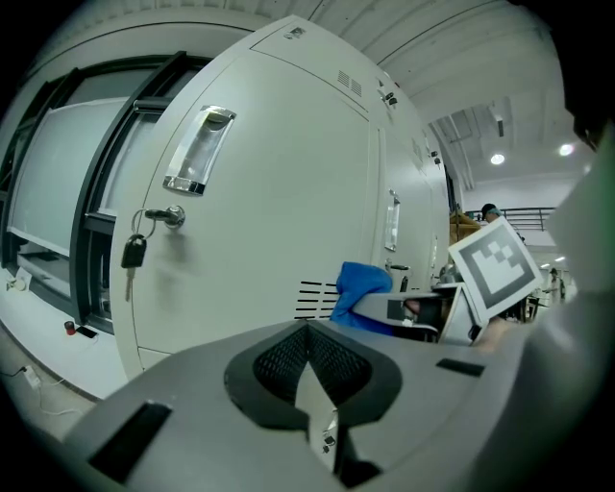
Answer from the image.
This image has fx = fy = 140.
Under 8 inches from the camera, the point at [289, 307]?
A) Yes
B) No
A
Under 2.6 inches from the camera, the point at [276, 329]?
A) No
B) Yes
A
Under 7 inches from the camera, the point at [245, 291]?
A) Yes
B) No
A
Under 4.5 inches from the camera, the point at [325, 214]?
A) Yes
B) No
B
Under 10 inches from the camera, the point at [286, 184]?
A) No
B) Yes
B
Under 10 inches from the camera, the point at [344, 209]?
A) Yes
B) No
A
Guess how far the point at [389, 280] is from the lens.
A) 6.7 inches
B) 11.5 inches
A
